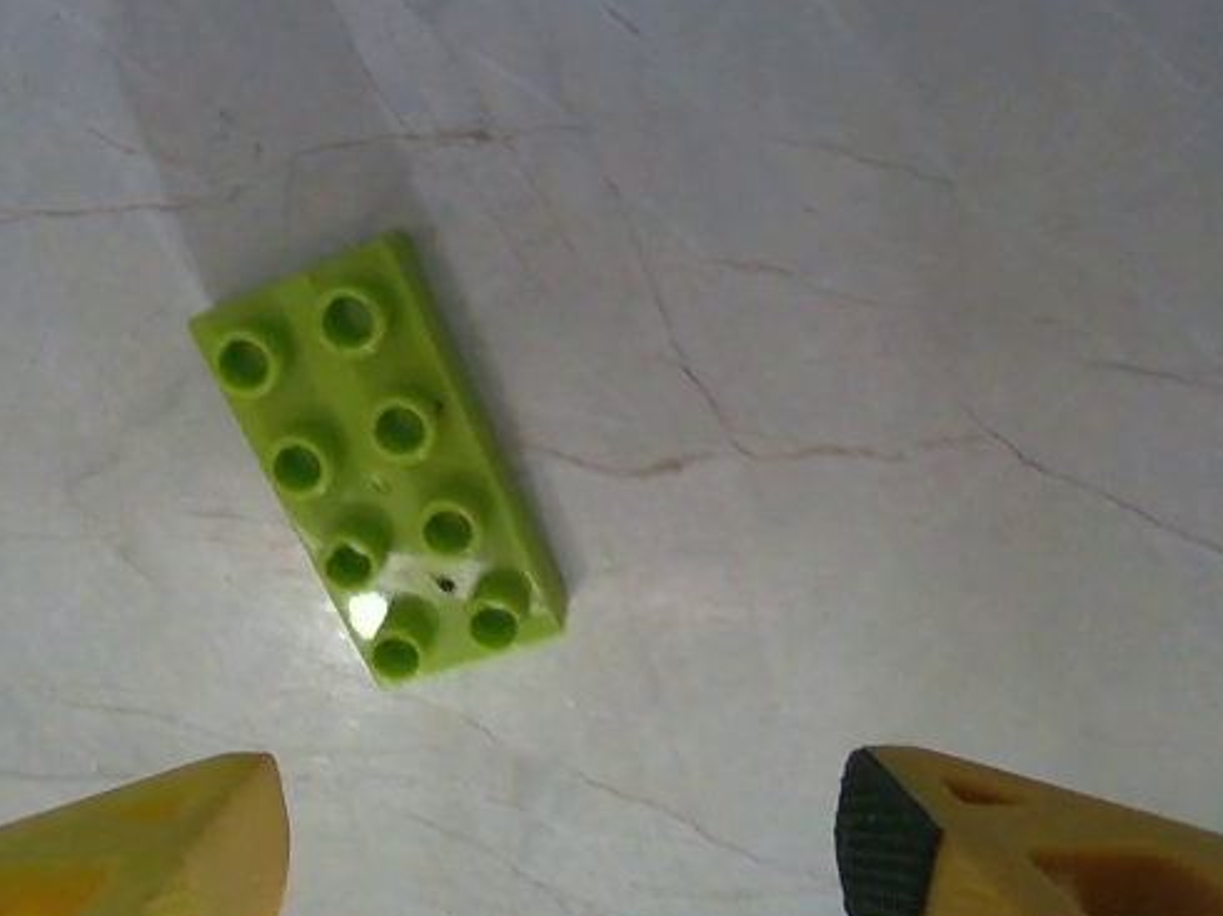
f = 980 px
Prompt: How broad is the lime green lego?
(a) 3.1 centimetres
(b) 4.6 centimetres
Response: a

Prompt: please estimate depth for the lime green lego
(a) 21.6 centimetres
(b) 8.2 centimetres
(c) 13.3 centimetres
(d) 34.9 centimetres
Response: c

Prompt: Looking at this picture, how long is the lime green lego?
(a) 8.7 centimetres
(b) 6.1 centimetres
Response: b

